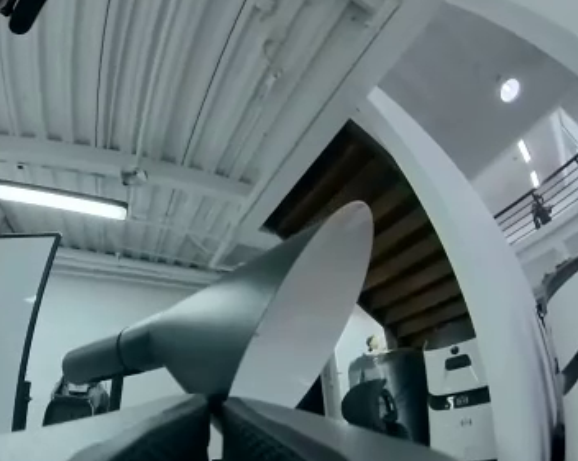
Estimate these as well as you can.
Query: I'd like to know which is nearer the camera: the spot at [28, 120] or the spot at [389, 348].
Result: the spot at [28, 120]
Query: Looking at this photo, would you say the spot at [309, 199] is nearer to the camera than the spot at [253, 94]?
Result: no
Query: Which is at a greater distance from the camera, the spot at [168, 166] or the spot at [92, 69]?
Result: the spot at [168, 166]
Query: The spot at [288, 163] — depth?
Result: around 6.4 feet
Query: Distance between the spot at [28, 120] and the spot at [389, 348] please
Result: around 14.1 feet
